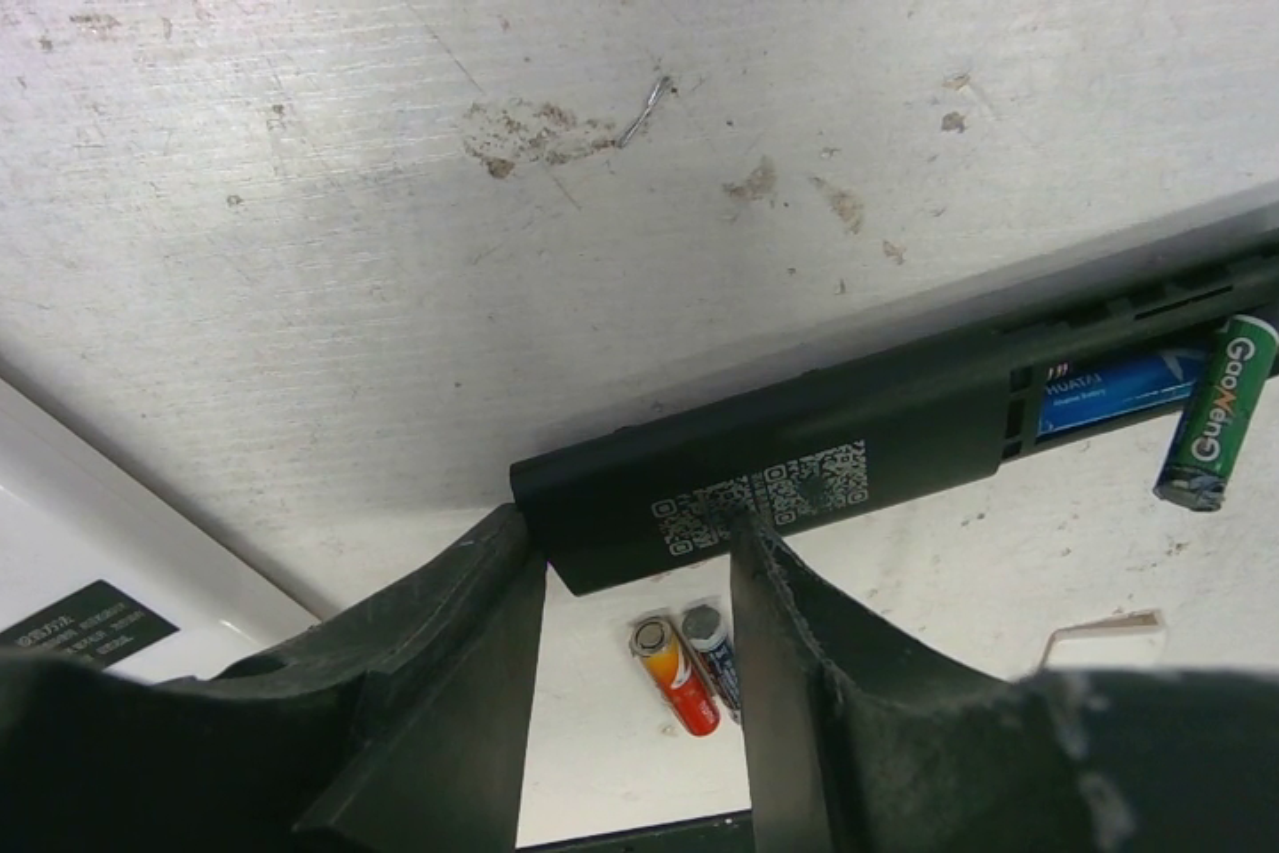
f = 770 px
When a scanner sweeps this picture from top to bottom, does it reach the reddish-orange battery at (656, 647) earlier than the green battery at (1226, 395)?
no
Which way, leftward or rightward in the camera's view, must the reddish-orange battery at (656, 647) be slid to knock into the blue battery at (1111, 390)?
rightward
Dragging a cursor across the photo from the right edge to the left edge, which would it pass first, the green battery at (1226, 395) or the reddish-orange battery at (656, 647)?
the green battery
